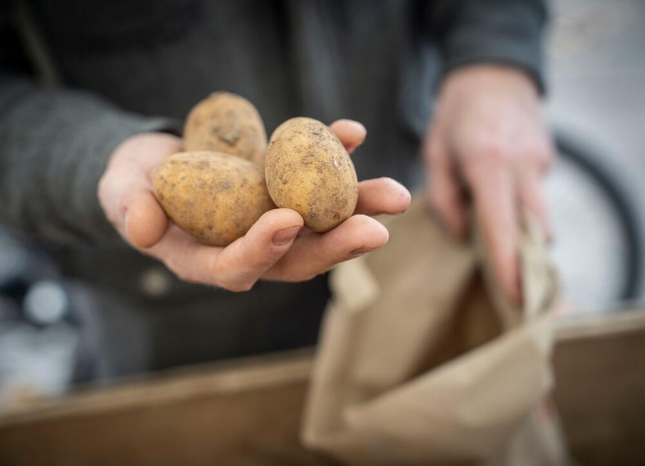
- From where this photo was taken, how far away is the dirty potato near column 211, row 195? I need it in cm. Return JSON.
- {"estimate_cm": 35.3}
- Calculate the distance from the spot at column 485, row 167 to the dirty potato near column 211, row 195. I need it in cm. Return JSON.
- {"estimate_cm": 25.1}
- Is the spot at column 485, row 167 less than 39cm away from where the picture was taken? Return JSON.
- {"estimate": false}
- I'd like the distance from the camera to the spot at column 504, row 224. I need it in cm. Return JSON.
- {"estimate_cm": 50.3}
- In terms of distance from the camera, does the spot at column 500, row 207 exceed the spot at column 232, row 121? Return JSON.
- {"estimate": true}
